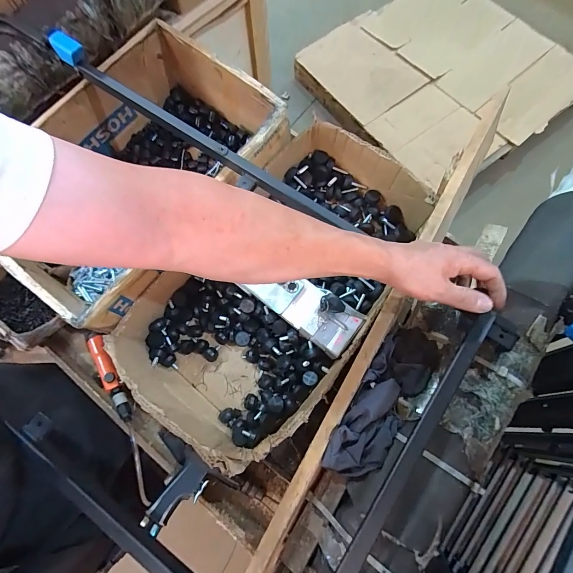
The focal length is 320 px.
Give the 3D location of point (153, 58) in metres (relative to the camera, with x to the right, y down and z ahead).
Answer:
(-0.282, -0.484, 0.682)

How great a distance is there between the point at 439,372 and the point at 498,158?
52.26 inches

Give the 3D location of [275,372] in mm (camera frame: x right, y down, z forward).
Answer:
(-20, 160, 599)

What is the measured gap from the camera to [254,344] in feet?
2.025

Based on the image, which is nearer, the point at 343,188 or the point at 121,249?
the point at 121,249

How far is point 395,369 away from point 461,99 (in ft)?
4.670

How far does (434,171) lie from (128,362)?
4.449 ft

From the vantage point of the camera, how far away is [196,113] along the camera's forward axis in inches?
29.21

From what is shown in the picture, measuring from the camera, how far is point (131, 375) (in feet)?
1.658

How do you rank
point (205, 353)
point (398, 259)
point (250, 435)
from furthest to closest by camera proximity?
point (205, 353) > point (250, 435) > point (398, 259)

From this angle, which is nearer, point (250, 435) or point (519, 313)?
point (519, 313)

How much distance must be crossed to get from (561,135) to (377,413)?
64.96 inches

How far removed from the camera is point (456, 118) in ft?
4.462

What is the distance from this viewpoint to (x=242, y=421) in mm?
576

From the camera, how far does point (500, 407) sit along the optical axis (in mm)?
426

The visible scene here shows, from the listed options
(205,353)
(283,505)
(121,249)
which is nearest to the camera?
(121,249)

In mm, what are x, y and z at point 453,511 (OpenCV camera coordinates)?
(207, 279, 399)

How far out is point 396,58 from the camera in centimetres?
144.2

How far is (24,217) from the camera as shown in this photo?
0.212 meters

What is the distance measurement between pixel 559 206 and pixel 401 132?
1032 mm

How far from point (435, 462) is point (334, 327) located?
226 millimetres

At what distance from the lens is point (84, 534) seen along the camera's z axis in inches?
18.89

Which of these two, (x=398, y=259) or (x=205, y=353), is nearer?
(x=398, y=259)
